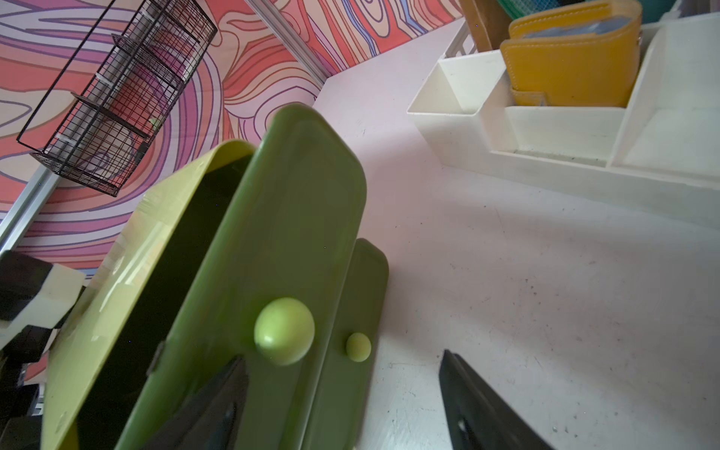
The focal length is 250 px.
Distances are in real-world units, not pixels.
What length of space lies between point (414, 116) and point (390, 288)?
0.600 ft

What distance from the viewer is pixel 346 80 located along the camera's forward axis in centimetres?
66.6

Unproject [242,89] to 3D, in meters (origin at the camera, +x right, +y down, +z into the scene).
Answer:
(-0.287, -0.340, 0.682)

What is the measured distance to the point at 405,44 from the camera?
534 millimetres

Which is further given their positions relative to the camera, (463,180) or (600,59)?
(463,180)

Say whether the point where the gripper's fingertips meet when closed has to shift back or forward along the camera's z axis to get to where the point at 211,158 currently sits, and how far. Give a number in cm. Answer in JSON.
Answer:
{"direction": "forward", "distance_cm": 4.5}

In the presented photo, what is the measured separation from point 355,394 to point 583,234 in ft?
0.777

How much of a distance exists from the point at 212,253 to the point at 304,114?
72mm

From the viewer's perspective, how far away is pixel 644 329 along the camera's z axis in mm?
160

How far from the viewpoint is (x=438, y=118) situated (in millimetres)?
243

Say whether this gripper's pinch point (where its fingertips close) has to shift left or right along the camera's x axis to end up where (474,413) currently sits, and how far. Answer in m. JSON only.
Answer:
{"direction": "right", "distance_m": 0.035}

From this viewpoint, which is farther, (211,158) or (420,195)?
(420,195)

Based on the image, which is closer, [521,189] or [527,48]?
[527,48]

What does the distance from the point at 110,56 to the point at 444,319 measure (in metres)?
0.726

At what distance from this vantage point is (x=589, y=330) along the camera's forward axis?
0.176 m

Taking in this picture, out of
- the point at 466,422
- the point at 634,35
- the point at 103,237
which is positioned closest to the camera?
the point at 466,422

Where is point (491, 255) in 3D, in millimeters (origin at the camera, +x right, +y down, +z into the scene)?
(136, 28, 240)

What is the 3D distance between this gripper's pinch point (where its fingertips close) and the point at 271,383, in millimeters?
40

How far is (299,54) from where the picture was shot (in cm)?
74.7

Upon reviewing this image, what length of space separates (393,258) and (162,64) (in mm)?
610

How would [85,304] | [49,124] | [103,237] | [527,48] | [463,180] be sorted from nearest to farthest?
1. [527,48]
2. [85,304]
3. [463,180]
4. [49,124]
5. [103,237]

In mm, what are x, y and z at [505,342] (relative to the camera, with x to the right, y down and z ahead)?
(128, 90, 205)

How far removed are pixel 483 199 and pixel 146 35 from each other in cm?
69.1

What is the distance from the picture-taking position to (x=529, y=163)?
21.6 centimetres

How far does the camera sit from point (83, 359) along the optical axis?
129 millimetres

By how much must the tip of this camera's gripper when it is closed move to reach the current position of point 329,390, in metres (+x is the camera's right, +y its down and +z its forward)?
(-0.016, 0.077, 0.113)

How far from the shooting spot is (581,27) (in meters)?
0.154
